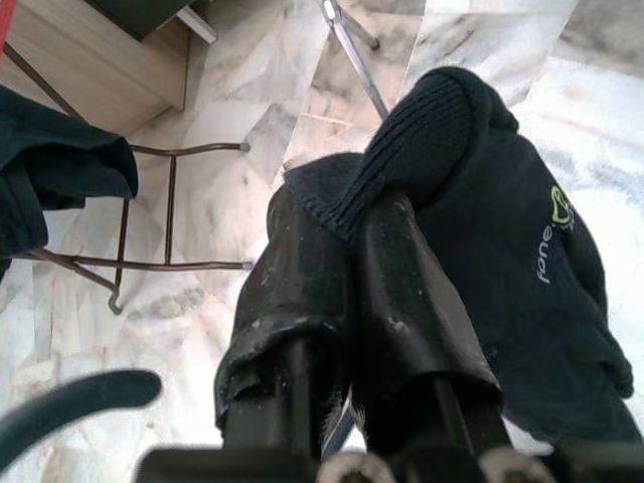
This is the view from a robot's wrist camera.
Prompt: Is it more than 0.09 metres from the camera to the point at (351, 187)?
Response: No

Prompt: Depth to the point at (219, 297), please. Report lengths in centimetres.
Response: About 121.4 centimetres

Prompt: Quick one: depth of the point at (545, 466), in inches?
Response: About 2.7 inches

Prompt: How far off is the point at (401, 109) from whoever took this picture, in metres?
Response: About 0.080 metres

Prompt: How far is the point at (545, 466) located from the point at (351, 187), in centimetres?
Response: About 5.7 centimetres

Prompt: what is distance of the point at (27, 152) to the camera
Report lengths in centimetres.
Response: About 57.0 centimetres

